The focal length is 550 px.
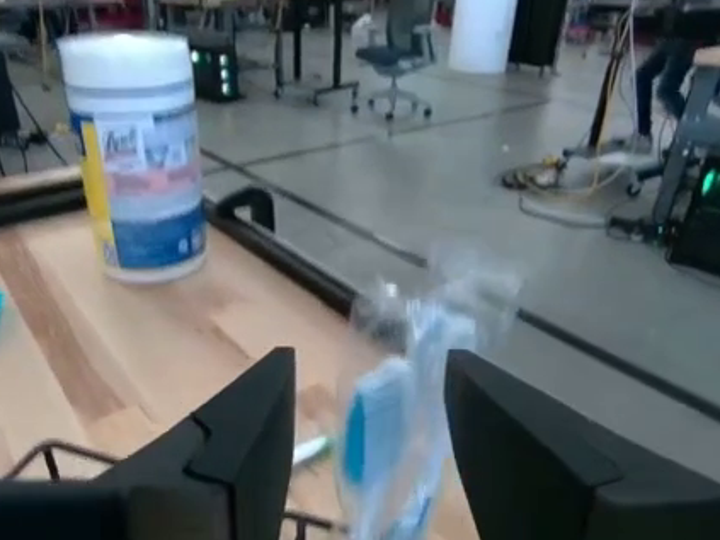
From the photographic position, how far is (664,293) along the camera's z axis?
7.787ft

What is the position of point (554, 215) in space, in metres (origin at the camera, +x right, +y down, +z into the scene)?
(1.031, -0.290, 3.053)

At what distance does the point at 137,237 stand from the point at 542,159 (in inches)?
148.50

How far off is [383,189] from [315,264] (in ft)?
9.092

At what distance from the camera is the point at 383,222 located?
9.412 feet

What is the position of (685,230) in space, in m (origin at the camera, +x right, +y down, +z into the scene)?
(1.459, -0.175, 2.603)

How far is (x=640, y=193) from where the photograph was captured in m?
3.356

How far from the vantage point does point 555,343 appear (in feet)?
6.624

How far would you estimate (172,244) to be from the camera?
507mm

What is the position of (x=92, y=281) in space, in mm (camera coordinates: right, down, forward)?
(-260, 12, 519)

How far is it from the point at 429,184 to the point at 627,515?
340.2cm

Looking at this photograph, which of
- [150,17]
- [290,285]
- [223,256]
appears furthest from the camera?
[150,17]

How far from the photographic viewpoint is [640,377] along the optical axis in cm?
184.8

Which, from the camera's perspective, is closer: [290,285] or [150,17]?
[290,285]

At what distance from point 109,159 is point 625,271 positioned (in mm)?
2492

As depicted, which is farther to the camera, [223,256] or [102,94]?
[223,256]

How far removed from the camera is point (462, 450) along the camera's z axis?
9.6cm

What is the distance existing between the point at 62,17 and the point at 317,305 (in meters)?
6.038

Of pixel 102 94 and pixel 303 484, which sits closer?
pixel 303 484

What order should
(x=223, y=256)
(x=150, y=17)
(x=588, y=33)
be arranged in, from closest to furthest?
1. (x=223, y=256)
2. (x=150, y=17)
3. (x=588, y=33)

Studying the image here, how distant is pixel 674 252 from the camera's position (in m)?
2.653

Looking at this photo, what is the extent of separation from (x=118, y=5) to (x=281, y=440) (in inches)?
253.89

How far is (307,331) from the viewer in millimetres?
470
